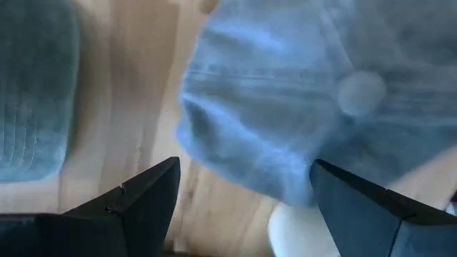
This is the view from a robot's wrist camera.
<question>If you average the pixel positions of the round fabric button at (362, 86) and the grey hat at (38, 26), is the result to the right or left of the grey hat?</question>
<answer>right</answer>
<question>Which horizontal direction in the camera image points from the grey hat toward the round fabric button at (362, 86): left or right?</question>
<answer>right</answer>
